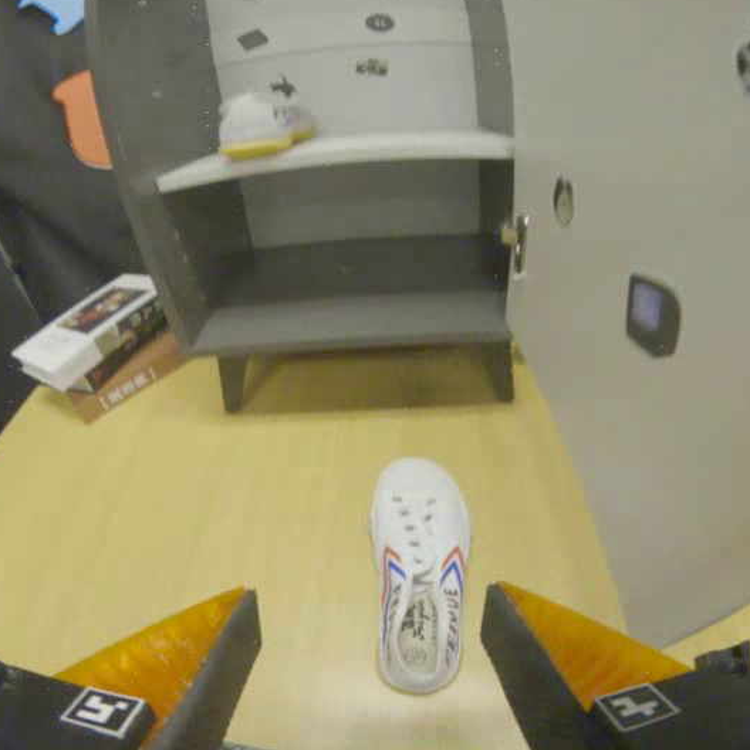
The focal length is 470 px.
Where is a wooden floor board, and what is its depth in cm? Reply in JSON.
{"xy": [147, 510], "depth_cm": 47.4}
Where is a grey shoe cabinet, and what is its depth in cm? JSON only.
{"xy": [345, 311], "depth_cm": 49.3}
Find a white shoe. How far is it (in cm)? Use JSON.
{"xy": [419, 573], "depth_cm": 33.1}
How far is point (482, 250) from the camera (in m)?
0.579
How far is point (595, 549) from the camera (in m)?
0.381
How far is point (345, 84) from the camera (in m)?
0.436
